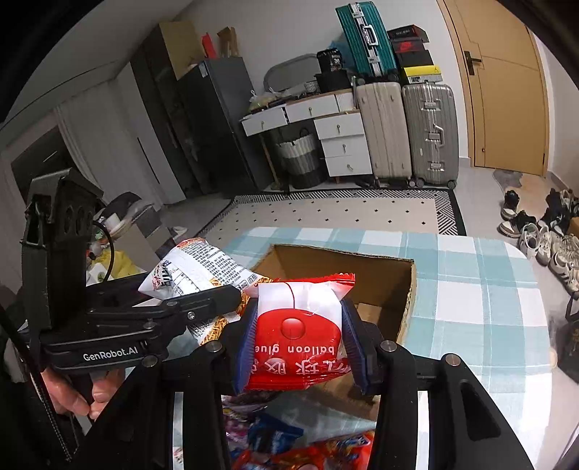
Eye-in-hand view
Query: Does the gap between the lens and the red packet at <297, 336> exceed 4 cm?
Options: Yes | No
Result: Yes
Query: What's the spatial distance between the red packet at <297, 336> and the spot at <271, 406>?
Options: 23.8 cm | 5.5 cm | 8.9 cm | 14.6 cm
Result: 23.8 cm
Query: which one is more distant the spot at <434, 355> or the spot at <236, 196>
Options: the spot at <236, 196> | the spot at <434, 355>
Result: the spot at <236, 196>
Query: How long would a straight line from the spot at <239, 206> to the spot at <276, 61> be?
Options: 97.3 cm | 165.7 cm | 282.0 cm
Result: 165.7 cm
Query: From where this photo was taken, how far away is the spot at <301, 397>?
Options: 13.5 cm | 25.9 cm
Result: 25.9 cm
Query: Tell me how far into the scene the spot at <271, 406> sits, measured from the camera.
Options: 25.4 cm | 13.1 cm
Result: 25.4 cm
